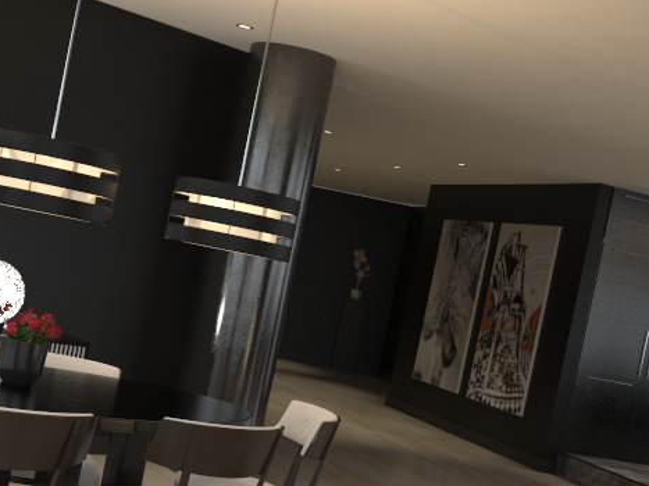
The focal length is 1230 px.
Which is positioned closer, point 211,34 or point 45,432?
point 45,432

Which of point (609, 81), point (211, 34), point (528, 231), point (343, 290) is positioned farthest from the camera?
point (343, 290)

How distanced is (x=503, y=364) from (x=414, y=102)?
429 centimetres

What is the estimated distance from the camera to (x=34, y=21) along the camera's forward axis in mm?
7091

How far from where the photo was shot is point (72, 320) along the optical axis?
7.47 m

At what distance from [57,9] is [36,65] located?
1.17 ft

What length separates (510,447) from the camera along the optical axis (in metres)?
11.9

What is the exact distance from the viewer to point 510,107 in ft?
27.1

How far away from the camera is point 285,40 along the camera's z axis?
7.48 metres

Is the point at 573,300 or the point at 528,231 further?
the point at 528,231

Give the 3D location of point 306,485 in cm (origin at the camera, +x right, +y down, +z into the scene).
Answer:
(-12, 162, 810)

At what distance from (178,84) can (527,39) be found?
2.52 metres

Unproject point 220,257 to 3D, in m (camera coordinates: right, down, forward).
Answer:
(-0.65, 0.09, 7.62)

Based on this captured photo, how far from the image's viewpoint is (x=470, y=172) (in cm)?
1279

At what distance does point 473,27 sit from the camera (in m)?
6.13

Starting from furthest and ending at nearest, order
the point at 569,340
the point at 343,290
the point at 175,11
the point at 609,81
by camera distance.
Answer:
the point at 343,290 > the point at 569,340 > the point at 175,11 > the point at 609,81

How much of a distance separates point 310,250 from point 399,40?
40.7 ft

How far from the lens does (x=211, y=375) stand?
24.7ft

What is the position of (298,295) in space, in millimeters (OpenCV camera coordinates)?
(-415, 817, 19119)

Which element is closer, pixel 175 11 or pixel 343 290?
pixel 175 11

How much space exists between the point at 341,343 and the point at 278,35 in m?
11.9

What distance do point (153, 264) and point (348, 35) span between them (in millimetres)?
1987

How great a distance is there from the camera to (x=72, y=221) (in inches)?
291
